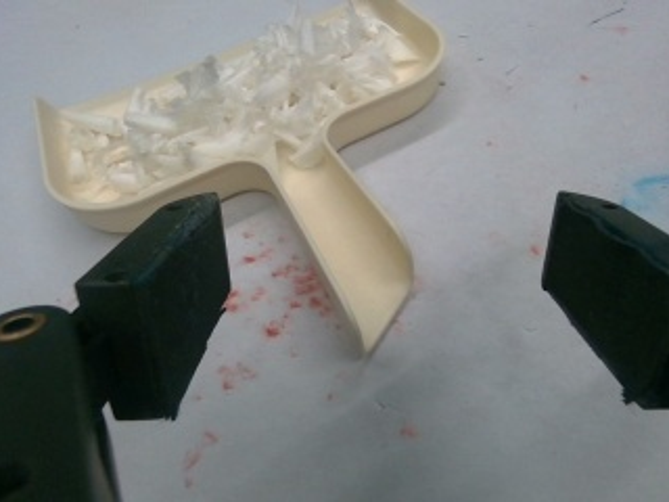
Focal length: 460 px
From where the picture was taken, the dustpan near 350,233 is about one hundred sixty-nine millimetres away.
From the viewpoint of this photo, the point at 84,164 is two hundred five millimetres away.
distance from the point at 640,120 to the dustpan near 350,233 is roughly one hundred thirty-one millimetres
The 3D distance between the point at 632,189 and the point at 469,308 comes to eighty millimetres.
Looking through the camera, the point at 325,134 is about one hundred seventy-three millimetres away.
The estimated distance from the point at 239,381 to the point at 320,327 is thirty millimetres.
